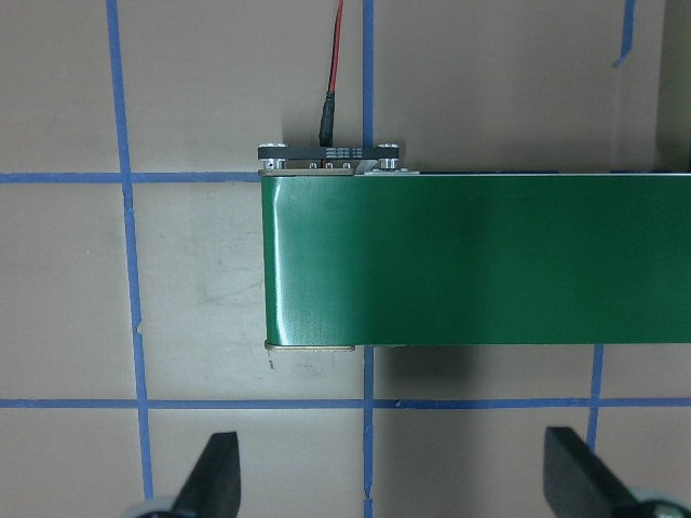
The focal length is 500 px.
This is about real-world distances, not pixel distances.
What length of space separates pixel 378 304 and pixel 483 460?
24.0 cm

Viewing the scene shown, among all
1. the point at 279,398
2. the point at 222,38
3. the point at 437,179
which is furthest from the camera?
the point at 279,398

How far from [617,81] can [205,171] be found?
1.337ft

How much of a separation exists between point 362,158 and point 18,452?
489 millimetres

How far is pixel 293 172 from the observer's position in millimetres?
421

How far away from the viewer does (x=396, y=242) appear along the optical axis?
16.99 inches

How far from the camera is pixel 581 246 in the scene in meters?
0.43

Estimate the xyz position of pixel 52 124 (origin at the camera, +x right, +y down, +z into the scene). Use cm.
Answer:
(-28.8, -13.3, 48.6)

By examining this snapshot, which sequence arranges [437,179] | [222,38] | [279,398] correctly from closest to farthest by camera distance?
[437,179] → [222,38] → [279,398]

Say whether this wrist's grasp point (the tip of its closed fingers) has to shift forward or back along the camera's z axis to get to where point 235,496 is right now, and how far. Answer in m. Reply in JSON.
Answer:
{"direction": "back", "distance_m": 0.018}

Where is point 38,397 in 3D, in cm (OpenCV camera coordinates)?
(-33.2, 14.6, 53.4)

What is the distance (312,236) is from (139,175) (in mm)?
197

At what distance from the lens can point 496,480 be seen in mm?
550

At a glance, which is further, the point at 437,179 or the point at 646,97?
the point at 646,97

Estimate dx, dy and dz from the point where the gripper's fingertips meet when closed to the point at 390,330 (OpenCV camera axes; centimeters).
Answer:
(2.5, 0.4, 28.2)

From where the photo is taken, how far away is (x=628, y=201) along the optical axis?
42.7 centimetres

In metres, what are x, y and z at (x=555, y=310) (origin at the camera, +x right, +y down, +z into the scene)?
(0.182, 0.043, 0.440)

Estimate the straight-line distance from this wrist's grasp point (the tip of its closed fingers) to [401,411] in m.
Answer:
0.39

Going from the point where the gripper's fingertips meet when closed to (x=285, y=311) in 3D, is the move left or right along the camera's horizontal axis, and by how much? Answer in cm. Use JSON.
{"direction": "left", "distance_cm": 6.8}

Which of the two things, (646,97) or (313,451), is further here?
(313,451)

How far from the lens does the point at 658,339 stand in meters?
0.44

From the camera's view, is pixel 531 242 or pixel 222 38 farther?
pixel 222 38

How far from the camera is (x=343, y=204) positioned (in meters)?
0.43

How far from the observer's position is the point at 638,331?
44.3cm

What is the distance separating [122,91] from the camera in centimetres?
48.1

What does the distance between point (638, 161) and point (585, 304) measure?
0.17 metres

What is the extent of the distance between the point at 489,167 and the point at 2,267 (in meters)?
0.50
